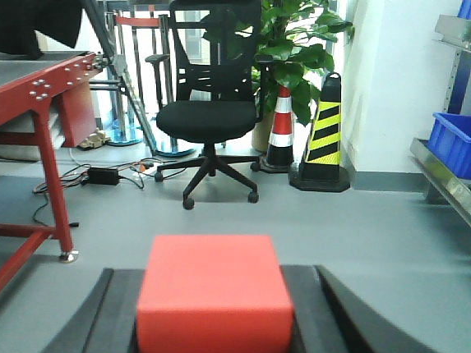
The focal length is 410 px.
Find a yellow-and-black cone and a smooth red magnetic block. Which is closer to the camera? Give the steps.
Yellow-and-black cone: pixel (278, 159), depth ≈ 254.5 cm
Smooth red magnetic block: pixel (216, 309), depth ≈ 8.3 cm
Comparison: 8.3 < 254.5
Closer: smooth red magnetic block
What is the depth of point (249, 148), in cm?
281.8
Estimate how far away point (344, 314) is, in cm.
9.1
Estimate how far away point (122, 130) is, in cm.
308.5
